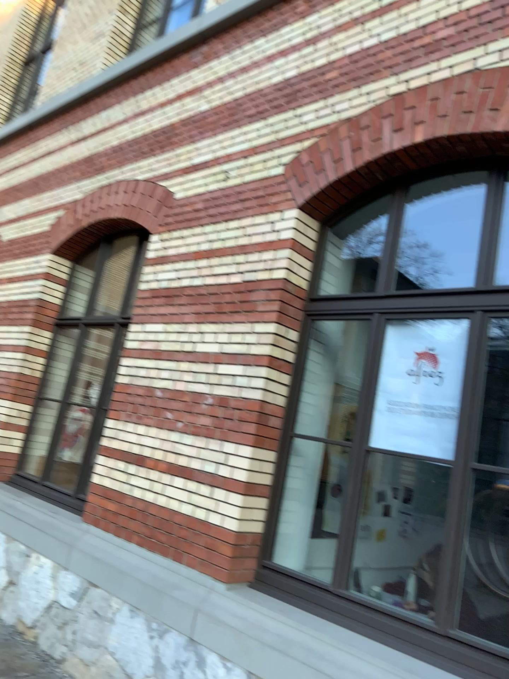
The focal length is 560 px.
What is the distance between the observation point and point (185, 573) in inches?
132

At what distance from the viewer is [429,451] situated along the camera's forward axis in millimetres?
2895

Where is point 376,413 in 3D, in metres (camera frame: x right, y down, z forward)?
(0.70, 0.46, 3.19)

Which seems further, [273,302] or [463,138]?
[273,302]

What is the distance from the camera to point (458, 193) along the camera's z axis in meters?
3.83

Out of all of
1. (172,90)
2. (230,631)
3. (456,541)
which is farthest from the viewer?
(172,90)

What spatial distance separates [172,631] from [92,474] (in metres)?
1.41

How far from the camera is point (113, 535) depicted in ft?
12.5

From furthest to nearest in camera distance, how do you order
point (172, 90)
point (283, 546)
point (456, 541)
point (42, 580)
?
1. point (172, 90)
2. point (42, 580)
3. point (283, 546)
4. point (456, 541)

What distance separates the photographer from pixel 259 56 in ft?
14.0

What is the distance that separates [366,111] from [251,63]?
133 cm

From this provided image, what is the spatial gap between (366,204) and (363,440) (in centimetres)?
163

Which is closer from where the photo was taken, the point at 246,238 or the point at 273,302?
the point at 273,302

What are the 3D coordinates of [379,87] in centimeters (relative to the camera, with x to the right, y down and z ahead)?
(76, -148, 340)

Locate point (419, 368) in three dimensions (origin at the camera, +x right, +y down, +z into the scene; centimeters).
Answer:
(91, 20, 309)

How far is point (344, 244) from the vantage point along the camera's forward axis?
4.73 metres

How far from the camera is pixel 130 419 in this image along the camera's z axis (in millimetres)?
4070

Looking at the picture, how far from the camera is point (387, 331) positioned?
3.28m

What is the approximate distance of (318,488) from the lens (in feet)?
14.0

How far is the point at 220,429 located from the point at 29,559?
200 cm

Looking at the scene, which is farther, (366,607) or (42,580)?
(42,580)

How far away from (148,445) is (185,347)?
717mm

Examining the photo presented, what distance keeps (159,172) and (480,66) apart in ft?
8.62
